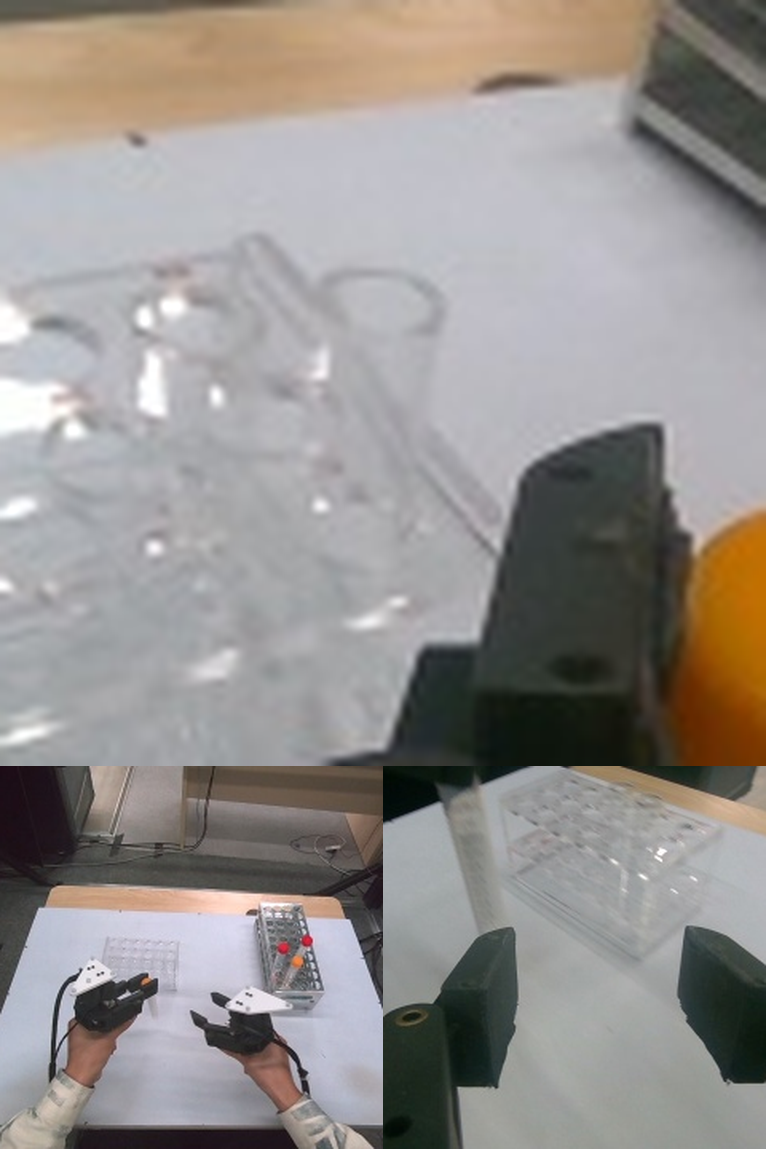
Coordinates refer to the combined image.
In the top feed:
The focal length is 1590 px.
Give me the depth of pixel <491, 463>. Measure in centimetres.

I'd estimate 34.0 centimetres.

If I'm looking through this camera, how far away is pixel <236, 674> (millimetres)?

It's about 198 millimetres away.

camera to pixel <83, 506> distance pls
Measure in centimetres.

About 21.1 centimetres.

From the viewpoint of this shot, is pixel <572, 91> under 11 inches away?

no

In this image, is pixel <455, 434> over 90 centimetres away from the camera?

no

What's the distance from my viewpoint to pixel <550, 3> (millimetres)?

About 583 millimetres from the camera.

